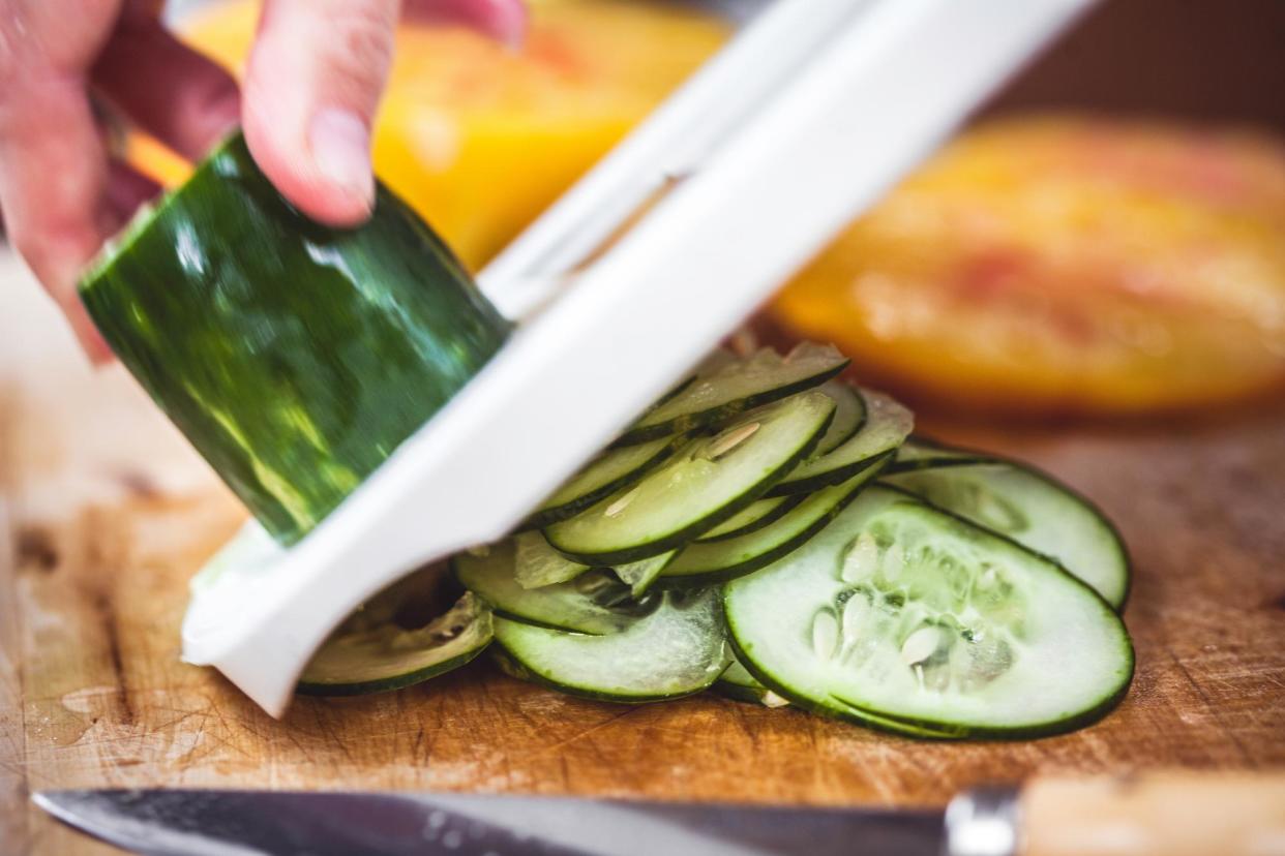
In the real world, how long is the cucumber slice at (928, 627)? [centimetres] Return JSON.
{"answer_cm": 5.7}
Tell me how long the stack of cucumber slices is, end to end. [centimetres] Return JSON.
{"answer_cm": 11.3}
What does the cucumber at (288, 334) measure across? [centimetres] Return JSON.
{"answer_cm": 4.4}
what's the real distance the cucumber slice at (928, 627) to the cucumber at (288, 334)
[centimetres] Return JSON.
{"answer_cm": 9.6}
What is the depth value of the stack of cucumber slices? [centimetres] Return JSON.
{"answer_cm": 24.8}
